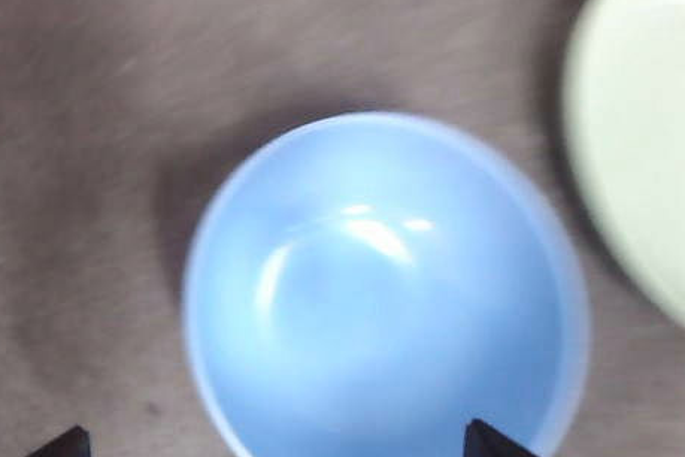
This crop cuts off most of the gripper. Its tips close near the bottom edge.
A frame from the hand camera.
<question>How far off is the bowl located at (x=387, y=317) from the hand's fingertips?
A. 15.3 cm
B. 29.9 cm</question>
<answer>A</answer>
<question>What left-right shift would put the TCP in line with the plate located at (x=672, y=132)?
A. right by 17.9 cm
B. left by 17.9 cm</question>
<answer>A</answer>
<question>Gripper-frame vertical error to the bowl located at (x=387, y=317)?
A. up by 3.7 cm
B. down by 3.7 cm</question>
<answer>B</answer>
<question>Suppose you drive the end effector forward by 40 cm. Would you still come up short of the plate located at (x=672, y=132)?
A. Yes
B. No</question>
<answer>B</answer>
